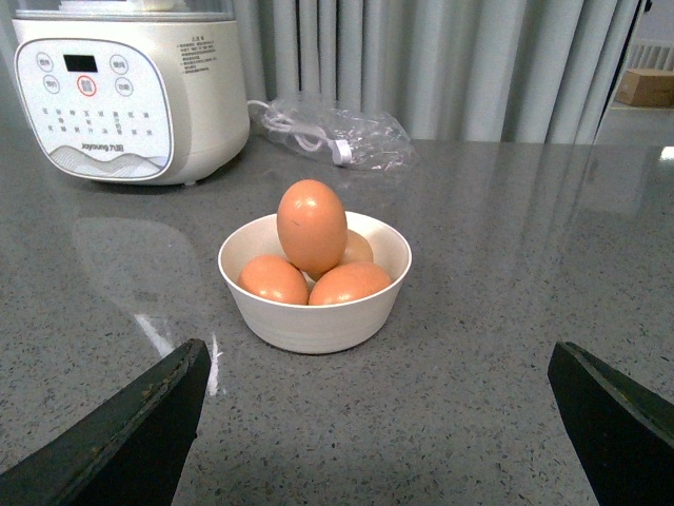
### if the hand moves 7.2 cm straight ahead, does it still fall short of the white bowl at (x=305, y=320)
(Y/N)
Y

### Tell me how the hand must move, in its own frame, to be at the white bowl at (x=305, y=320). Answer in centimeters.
left: 2.5 cm; down: 6.9 cm; forward: 9.9 cm

